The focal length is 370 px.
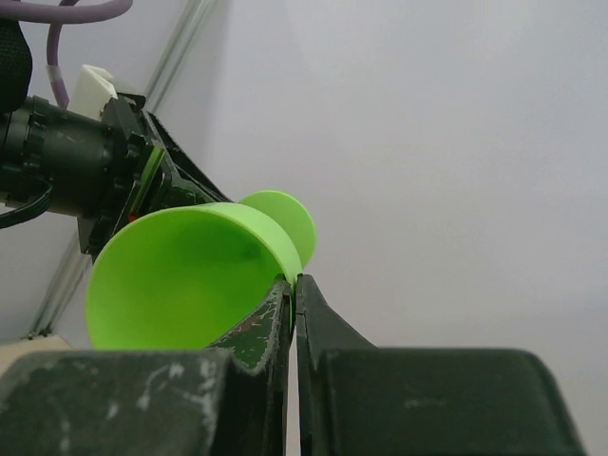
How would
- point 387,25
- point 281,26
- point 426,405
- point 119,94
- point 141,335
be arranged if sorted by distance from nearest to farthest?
point 426,405, point 141,335, point 119,94, point 387,25, point 281,26

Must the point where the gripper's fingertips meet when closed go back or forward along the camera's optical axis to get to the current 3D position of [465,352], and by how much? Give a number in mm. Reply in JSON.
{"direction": "back", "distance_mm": 115}

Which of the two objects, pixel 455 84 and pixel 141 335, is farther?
pixel 455 84

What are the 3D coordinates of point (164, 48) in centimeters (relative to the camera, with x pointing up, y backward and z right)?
(34.2, -69.3, -26.1)

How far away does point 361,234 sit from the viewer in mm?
600

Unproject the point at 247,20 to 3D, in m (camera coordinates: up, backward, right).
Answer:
(0.389, -0.683, -0.104)

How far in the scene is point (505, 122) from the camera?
1.781 ft

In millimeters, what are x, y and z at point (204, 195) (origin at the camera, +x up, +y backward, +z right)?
(20, -205, -55)

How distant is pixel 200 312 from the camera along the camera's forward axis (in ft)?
0.613

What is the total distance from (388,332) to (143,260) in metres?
0.485

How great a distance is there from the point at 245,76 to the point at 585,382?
0.712 m

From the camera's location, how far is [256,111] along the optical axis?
2.188 ft

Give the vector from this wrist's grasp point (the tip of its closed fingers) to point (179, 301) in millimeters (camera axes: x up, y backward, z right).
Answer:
(-15, -33, -58)

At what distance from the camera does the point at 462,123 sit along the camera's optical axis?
1.839 ft

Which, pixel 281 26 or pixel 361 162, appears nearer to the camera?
pixel 361 162

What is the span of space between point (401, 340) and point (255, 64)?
539mm

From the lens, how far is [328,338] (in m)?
0.084

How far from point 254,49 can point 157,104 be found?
0.219 m

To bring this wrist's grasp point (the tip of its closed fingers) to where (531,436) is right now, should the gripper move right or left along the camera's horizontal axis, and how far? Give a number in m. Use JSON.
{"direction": "right", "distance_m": 0.022}

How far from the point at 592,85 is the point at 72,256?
92.9 cm

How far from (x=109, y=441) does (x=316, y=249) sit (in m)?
0.595

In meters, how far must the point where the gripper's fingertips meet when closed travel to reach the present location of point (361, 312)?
0.469

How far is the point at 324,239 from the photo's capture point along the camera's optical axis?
0.619m

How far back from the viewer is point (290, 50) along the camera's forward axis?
0.654 metres

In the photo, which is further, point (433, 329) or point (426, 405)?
point (433, 329)

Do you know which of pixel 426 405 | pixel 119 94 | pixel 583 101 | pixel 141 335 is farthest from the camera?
pixel 583 101

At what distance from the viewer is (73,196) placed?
0.191 metres
